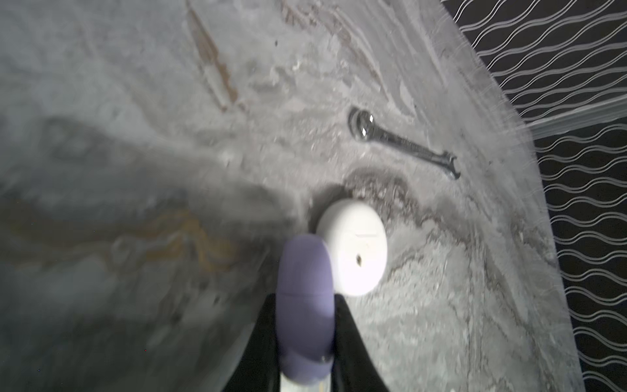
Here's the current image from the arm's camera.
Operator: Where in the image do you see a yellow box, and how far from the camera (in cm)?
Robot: I don't see any yellow box in this image.
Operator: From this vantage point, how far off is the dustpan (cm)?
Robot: I can't tell, because I don't see any dustpan.
Operator: Give me the depth of point (83,351). Measure in cm.
Robot: The depth is 6.8 cm.
Operator: Measure how far point (444,265) and point (56,91) are from each other. Measure in cm.
Robot: About 27.3 cm apart.
